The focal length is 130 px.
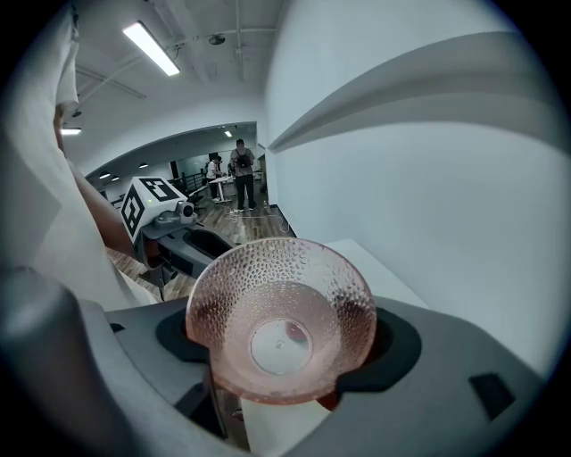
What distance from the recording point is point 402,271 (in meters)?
0.439

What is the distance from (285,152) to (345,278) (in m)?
2.238

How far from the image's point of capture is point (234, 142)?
13.948 ft

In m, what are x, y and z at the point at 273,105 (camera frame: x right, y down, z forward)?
(-0.147, -1.768, 1.581)

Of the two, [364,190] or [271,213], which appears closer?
[364,190]

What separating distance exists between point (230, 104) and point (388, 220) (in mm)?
3549

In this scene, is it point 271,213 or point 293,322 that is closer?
point 293,322

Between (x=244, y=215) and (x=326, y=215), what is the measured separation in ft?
8.031

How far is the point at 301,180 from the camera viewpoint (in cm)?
153.2

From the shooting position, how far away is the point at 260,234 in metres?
2.349

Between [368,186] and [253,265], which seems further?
[368,186]

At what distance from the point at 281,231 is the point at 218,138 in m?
4.298

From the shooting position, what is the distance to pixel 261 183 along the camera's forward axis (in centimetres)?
473.9

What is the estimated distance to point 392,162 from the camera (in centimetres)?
43.2

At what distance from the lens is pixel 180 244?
0.472 ft

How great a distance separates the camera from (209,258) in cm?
14.8

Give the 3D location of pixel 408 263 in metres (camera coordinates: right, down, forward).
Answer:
(0.495, 0.146, 0.417)

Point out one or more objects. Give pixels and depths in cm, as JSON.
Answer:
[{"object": "bumpy pink cup", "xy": [281, 316], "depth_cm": 10.5}]
